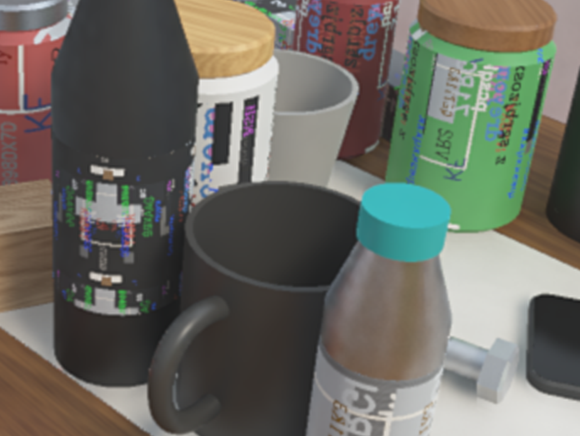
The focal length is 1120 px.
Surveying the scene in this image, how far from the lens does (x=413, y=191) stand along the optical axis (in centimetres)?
38.4

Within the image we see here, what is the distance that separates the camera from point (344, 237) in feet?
1.623

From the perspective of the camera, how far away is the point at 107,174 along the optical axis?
1.444 ft

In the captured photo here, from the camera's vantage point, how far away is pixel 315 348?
0.436 m

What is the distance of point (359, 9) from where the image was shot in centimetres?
64.9
